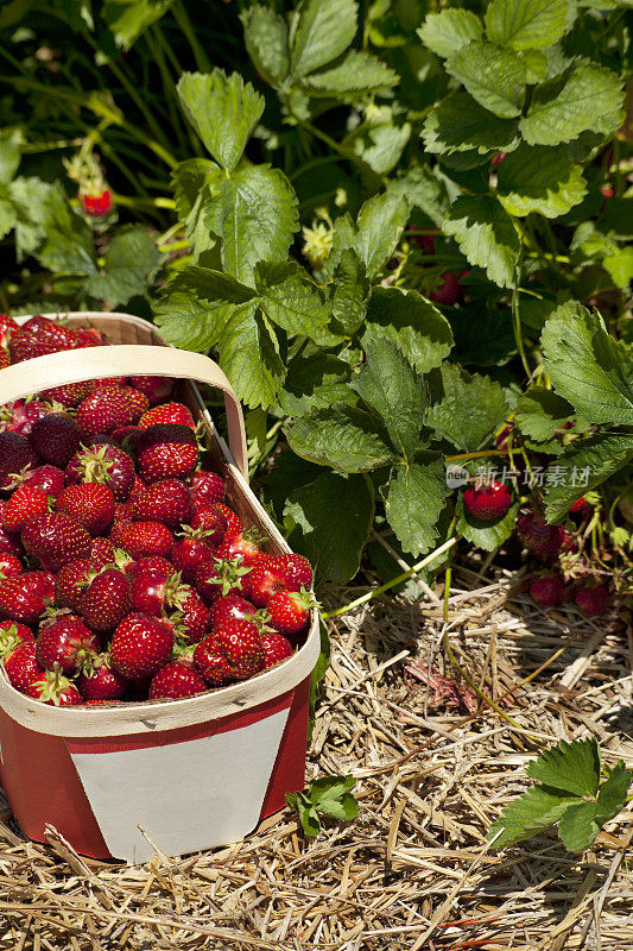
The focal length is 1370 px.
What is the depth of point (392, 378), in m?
0.669
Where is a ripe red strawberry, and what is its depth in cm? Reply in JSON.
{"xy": [56, 540], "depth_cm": 61.9}
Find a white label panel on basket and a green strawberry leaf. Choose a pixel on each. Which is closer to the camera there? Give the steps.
White label panel on basket: pixel (182, 789), depth ≈ 58.9 cm
Green strawberry leaf: pixel (393, 394), depth ≈ 66.7 cm
Depths: 58.9 < 66.7
Closer: white label panel on basket
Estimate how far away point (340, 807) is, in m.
0.630
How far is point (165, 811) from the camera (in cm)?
59.4
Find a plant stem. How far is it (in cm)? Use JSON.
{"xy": [392, 580], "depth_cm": 71.3}
